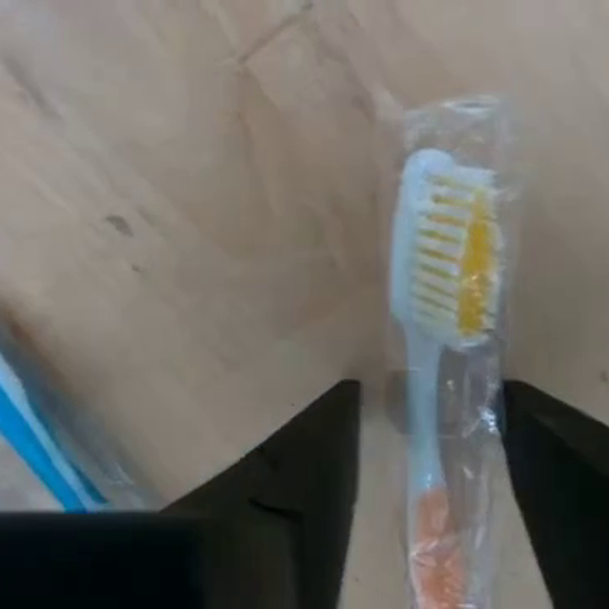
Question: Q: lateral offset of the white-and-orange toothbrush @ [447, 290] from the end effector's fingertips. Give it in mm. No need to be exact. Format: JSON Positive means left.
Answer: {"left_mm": -1}

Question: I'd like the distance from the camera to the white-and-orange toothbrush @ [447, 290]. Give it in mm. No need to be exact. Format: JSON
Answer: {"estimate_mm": 90}

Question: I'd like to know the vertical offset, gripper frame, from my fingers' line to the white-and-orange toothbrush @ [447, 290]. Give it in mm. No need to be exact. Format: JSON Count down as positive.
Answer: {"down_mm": -27}

